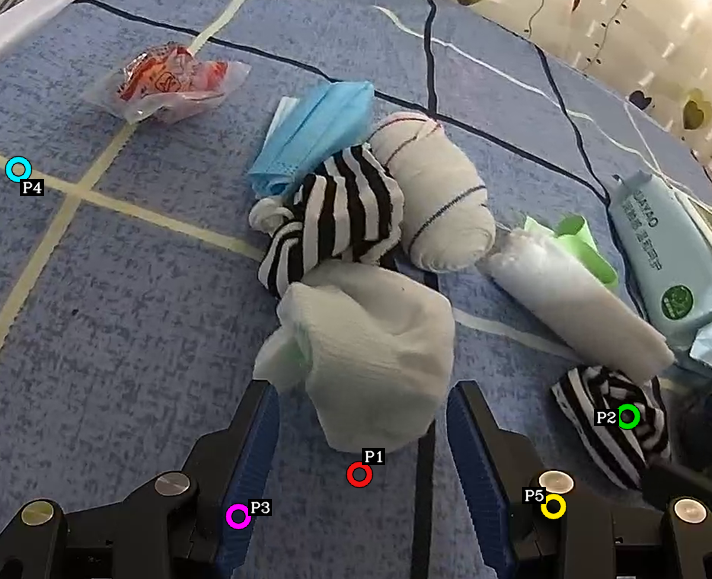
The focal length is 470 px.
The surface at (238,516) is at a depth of 7.8 centimeters.
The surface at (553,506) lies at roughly 7.1 centimeters from the camera.
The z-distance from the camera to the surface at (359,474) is 15.7 centimeters.
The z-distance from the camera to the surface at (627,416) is 18.2 centimeters.
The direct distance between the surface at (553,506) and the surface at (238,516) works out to 5.7 centimeters.
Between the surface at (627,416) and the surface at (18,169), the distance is 29.6 centimeters.
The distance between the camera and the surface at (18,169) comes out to 16.5 centimeters.
